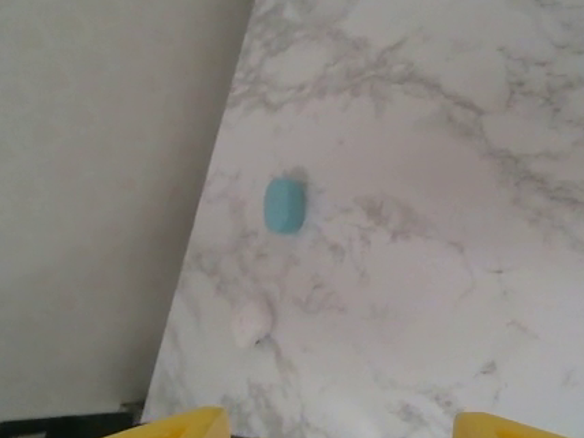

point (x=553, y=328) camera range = 34.8 cm
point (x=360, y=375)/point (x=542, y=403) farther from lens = point (x=360, y=375)
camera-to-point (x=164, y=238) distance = 78.5 cm
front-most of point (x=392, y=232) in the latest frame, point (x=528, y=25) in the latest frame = point (x=528, y=25) in the latest frame
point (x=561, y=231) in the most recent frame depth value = 35.6 cm
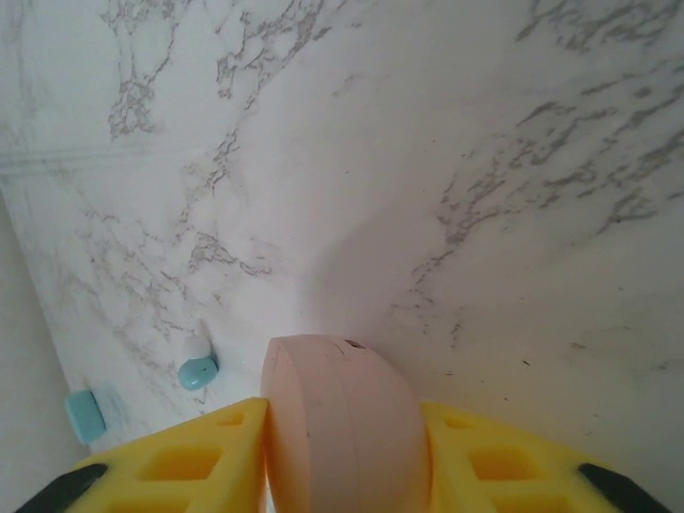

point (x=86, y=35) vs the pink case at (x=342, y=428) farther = point (x=86, y=35)
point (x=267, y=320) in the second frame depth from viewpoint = 14.9 cm
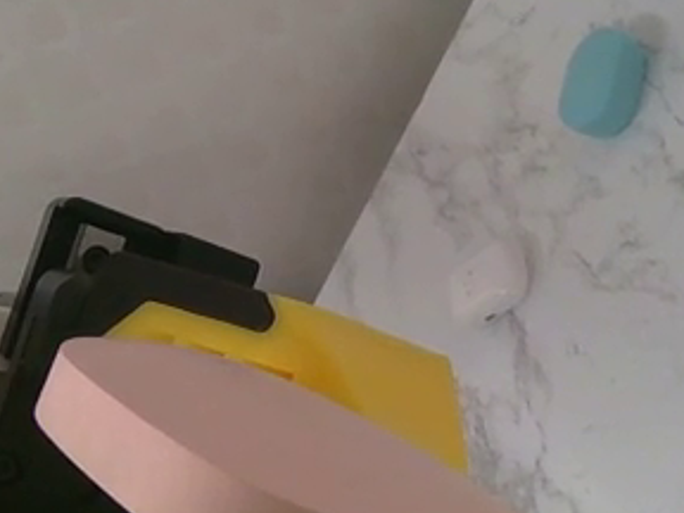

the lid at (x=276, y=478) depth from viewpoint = 7.7 cm
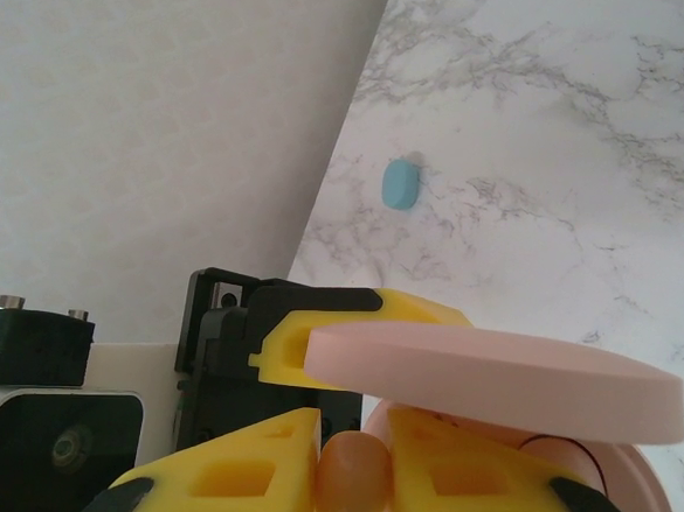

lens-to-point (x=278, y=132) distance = 72.0 cm
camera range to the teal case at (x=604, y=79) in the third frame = 51.1 cm
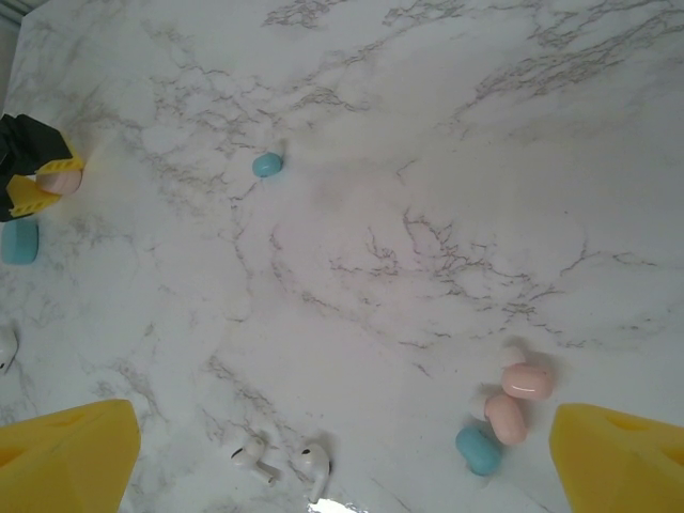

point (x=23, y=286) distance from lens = 50.4 cm
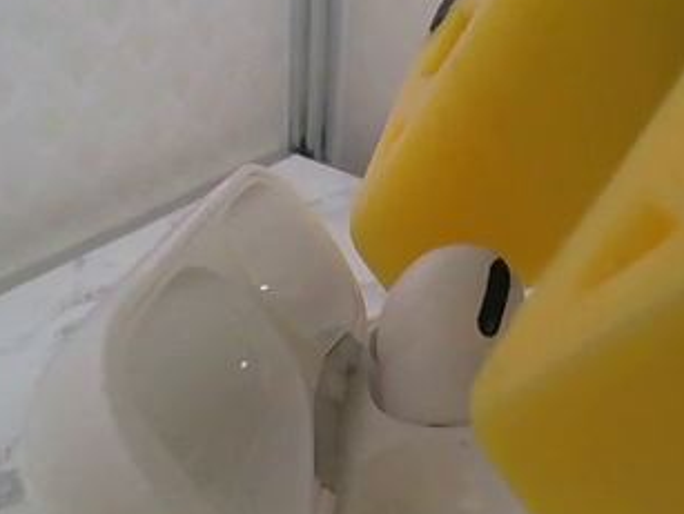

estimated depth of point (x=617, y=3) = 10.1 cm
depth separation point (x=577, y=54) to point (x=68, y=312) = 49.4 cm
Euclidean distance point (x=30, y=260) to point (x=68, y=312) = 8.8 cm
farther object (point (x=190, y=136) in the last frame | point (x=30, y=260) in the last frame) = point (x=190, y=136) in the last frame
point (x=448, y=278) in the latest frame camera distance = 8.7 cm
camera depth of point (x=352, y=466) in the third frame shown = 8.7 cm
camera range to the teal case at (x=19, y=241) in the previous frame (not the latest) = 48.0 cm
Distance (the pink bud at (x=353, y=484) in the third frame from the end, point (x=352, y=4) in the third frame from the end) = 78.3 cm
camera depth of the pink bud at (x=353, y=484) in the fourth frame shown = 8.0 cm
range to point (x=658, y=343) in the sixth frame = 3.7 cm
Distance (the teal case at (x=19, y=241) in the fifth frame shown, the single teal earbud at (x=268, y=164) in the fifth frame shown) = 37.7 cm
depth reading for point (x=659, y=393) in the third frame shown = 44.9 cm
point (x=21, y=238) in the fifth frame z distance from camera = 48.2 cm
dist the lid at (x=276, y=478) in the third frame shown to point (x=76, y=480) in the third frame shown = 10.4 cm
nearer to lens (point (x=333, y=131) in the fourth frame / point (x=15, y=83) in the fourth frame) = point (x=15, y=83) in the fourth frame
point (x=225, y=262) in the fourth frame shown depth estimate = 73.5 cm
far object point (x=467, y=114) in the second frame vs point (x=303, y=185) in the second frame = point (x=303, y=185) in the second frame
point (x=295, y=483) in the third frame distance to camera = 7.7 cm
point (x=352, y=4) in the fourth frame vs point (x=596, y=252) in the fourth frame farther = point (x=352, y=4) in the fourth frame
